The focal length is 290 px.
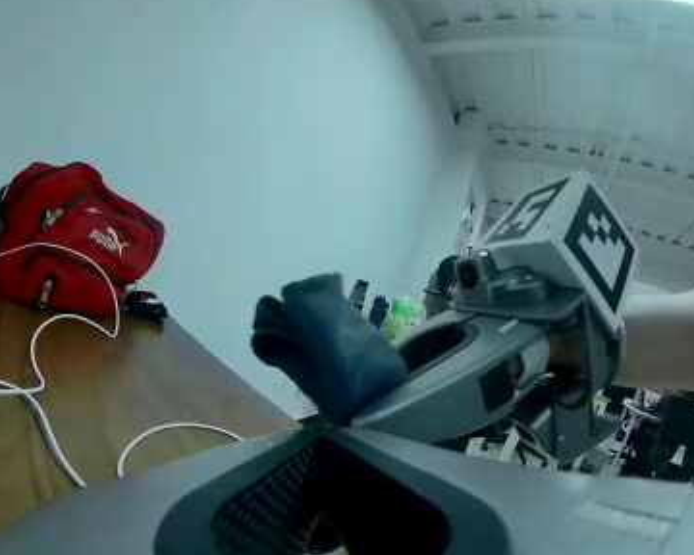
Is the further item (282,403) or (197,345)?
(282,403)

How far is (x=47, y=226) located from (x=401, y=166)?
1.85 meters

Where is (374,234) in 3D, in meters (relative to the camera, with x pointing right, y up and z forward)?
(0.171, 0.263, 1.762)

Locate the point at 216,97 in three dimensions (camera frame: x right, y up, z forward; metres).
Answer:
(-0.393, 0.574, 0.779)

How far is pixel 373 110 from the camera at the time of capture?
1.47m

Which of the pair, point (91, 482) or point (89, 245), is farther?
point (89, 245)

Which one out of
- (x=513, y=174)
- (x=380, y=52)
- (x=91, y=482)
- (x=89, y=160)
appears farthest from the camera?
(x=513, y=174)

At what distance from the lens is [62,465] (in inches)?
5.55

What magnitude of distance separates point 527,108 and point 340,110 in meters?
2.06

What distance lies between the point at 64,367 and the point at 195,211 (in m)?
0.67

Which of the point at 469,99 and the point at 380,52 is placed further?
the point at 469,99

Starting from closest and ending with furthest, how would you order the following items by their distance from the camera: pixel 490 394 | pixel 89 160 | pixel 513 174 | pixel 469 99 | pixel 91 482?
pixel 490 394, pixel 91 482, pixel 89 160, pixel 469 99, pixel 513 174

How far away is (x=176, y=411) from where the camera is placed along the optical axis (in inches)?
11.70

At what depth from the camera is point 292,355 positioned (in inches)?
5.25

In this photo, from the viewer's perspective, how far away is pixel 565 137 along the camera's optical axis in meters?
2.37

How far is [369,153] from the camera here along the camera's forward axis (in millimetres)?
1519

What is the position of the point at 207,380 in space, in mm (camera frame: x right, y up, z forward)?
(-219, -164, 410)

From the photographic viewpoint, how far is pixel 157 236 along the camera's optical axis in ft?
2.05

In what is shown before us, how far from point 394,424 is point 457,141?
2.94 metres

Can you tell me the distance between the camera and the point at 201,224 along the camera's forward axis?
0.85 meters

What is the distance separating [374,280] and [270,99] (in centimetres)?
124.6

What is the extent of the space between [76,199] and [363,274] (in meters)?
1.49

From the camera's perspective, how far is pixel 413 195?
6.866 feet
